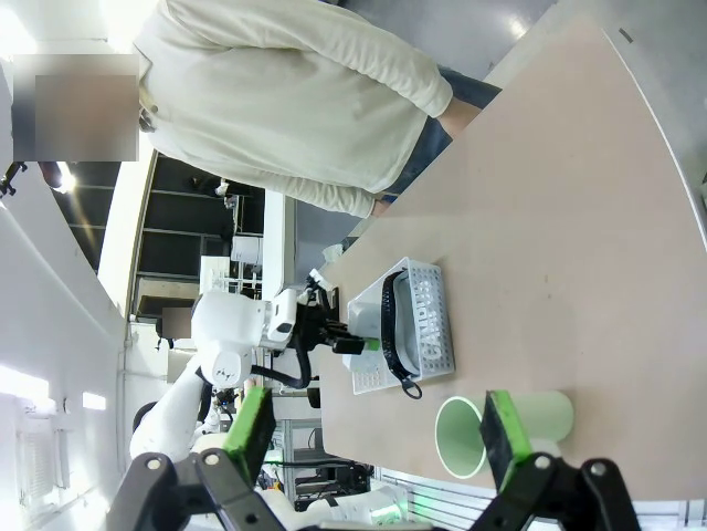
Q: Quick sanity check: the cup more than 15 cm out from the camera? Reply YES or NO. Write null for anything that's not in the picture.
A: YES
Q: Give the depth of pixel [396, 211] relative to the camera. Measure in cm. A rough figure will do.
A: 88
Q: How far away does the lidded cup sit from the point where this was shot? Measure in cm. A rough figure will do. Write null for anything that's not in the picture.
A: null
